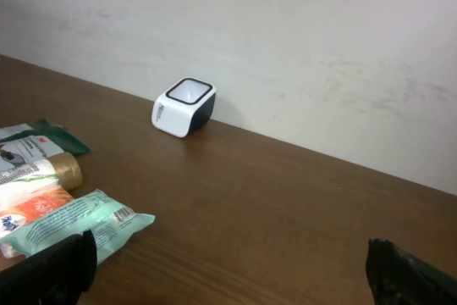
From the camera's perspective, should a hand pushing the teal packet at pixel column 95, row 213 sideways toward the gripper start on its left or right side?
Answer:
left
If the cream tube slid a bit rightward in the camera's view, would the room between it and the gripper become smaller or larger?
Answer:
smaller
